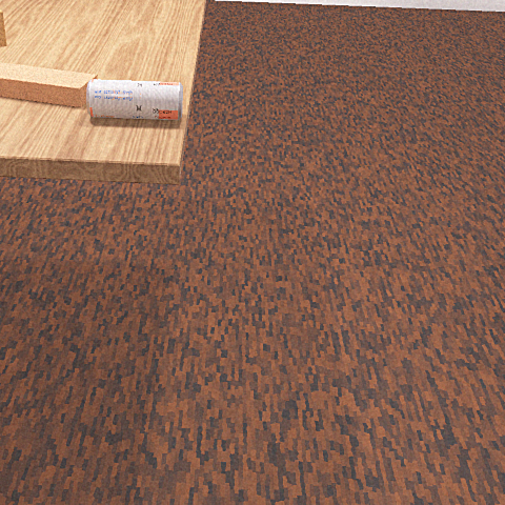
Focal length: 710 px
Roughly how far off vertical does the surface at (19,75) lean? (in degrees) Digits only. 89
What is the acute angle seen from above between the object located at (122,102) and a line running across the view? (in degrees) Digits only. 2
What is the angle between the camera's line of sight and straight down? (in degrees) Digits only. 58
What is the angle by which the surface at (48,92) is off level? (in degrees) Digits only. 90
